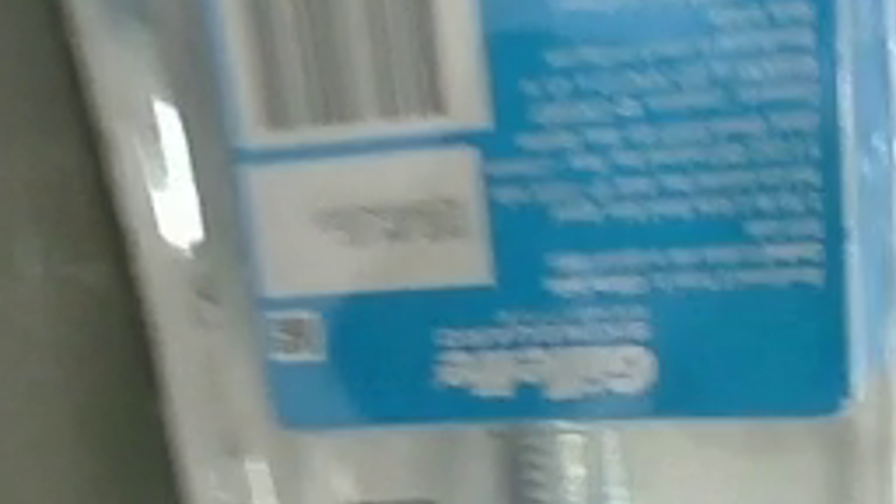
- grip width for the white label seen at (397,218): 1.8cm.
- camera-to-white label seen at (397,218) distance: 17.7cm.
- measured depth of the blister pack seen at (551,61): 16.7cm.
